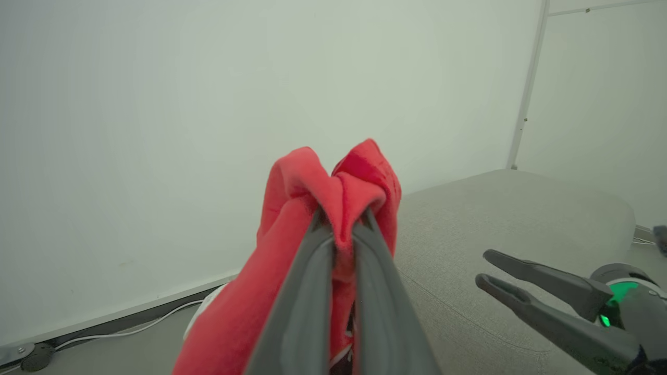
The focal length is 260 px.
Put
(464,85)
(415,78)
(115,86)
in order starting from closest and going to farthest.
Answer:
1. (115,86)
2. (415,78)
3. (464,85)

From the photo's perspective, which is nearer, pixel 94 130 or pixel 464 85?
pixel 94 130

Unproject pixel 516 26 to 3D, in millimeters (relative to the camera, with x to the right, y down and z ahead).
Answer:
(976, -826, 1286)

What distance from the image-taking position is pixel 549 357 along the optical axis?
0.339m

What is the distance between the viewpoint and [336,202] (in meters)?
0.086

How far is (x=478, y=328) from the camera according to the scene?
15.03 inches

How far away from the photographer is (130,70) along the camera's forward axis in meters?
0.528

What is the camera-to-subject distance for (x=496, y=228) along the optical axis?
59.5 centimetres

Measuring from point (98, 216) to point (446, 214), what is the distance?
0.858 metres

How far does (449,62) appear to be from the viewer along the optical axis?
109.3 cm

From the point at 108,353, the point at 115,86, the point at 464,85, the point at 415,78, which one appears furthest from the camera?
the point at 464,85

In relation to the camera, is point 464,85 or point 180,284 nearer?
point 180,284

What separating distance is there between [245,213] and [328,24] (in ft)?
2.038

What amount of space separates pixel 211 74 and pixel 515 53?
5.222ft

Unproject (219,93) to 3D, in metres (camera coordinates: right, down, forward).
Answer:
(-0.292, -0.228, 0.644)

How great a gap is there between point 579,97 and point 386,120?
103.1 cm

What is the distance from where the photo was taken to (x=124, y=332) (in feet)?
2.163

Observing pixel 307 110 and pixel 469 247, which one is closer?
pixel 469 247

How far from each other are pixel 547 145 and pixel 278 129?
4.804ft

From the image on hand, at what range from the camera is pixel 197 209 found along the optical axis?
0.702 meters

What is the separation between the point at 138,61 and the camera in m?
0.531

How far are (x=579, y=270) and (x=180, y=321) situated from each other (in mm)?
985

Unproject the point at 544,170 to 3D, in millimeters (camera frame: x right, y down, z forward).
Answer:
(1168, -65, 1359)
